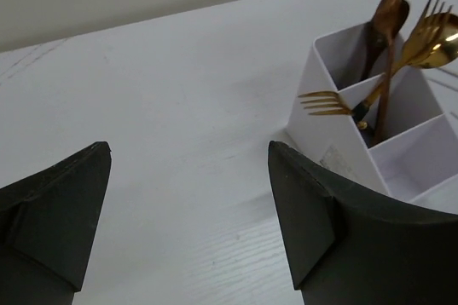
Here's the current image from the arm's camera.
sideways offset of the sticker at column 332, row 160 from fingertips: 13.7 cm right
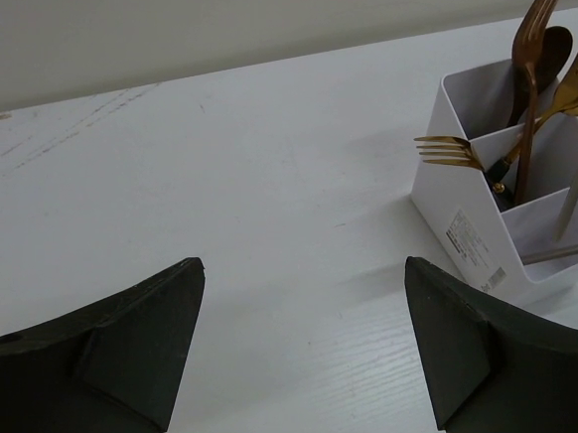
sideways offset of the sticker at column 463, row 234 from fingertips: 12.4 cm right
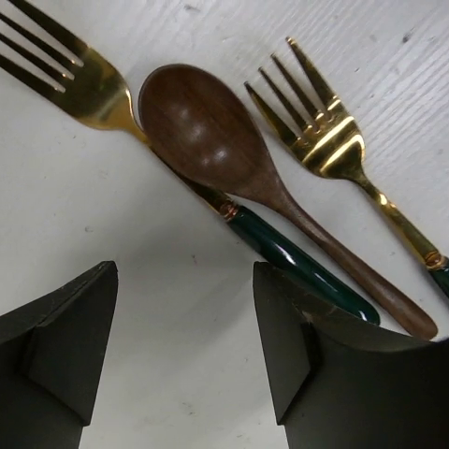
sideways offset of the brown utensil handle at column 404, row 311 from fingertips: 9.7 cm right
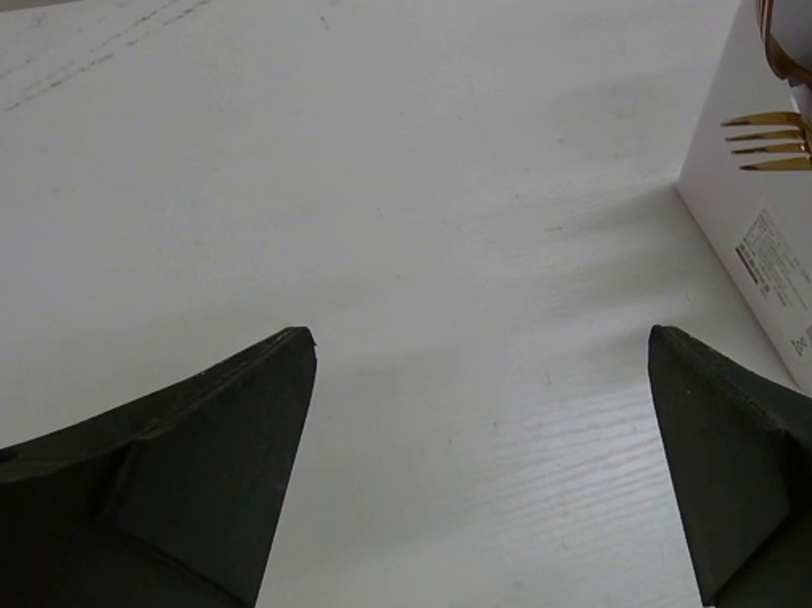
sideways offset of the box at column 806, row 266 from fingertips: 13.9 cm right
